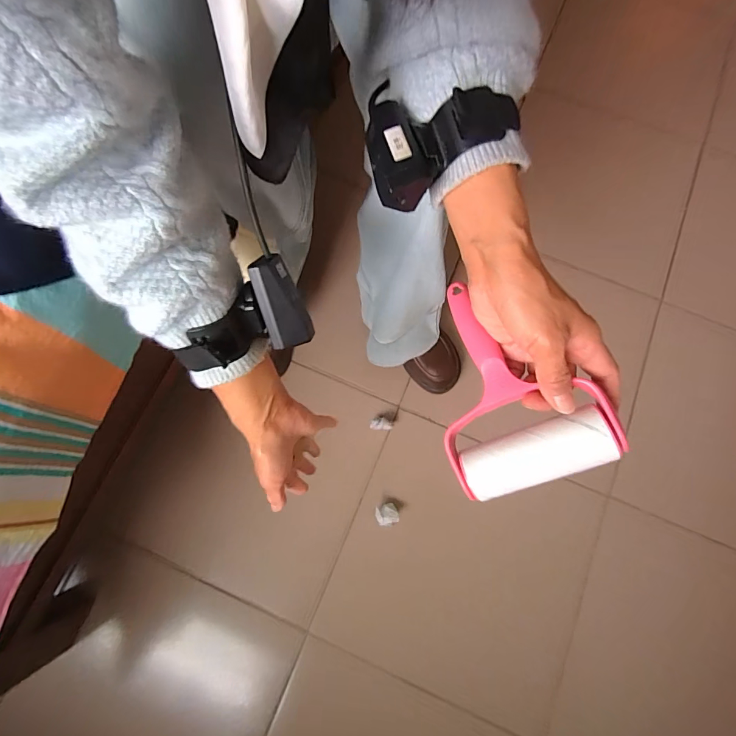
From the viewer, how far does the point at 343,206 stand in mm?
790

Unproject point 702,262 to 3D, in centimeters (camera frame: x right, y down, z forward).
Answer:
(105.9, -33.5, 125.0)

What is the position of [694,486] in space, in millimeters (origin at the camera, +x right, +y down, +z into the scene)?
(856, 311, 1048)

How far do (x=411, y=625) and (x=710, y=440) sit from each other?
3.107 feet

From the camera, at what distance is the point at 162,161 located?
217 millimetres

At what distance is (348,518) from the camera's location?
0.706 metres

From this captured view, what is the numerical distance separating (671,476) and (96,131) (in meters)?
1.411

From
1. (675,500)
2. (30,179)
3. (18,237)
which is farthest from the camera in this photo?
(675,500)

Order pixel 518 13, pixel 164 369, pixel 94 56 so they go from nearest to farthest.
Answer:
1. pixel 94 56
2. pixel 518 13
3. pixel 164 369

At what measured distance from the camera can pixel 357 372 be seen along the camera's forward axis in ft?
2.511

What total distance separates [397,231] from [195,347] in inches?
10.91

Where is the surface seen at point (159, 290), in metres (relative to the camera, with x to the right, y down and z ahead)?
(-0.132, -0.049, 0.243)

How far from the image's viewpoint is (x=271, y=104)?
228 millimetres

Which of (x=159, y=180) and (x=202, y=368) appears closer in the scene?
(x=159, y=180)

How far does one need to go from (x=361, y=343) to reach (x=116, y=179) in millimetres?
582

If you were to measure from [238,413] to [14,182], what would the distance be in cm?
20.2

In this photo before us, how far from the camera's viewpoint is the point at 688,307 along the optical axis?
125.0cm

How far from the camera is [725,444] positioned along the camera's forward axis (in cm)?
101.6

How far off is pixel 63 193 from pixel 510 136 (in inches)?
10.42

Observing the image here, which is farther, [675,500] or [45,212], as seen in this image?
[675,500]

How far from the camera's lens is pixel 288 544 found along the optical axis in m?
0.713

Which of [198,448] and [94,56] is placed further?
[198,448]

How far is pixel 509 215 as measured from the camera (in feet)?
0.827
